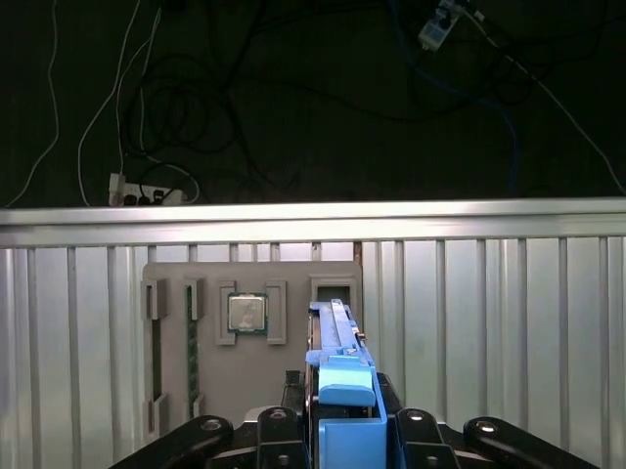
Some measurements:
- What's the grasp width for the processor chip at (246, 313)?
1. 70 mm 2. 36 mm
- 2
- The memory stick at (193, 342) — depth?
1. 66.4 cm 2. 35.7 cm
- 2
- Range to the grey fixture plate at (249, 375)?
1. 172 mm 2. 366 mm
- 2
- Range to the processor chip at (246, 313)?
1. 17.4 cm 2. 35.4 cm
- 2
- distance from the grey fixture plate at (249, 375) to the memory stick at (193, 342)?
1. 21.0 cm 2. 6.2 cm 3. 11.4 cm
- 2
